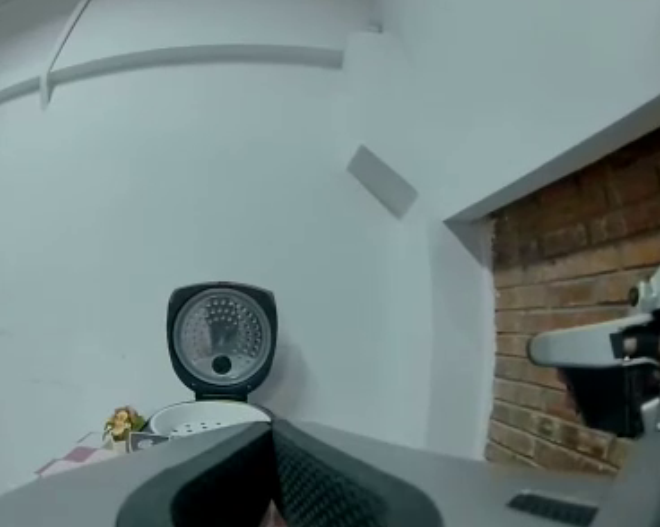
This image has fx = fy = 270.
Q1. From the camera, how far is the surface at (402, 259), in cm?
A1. 86.0 cm or so.

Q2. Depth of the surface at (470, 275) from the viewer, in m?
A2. Depth: 0.746 m.

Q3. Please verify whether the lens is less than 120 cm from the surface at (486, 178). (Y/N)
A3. Y

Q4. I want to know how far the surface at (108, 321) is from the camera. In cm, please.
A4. Depth: 62.2 cm.

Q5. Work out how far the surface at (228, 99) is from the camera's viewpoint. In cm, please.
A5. About 86.2 cm from the camera.

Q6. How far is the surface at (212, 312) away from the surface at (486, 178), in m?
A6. It's about 0.703 m.

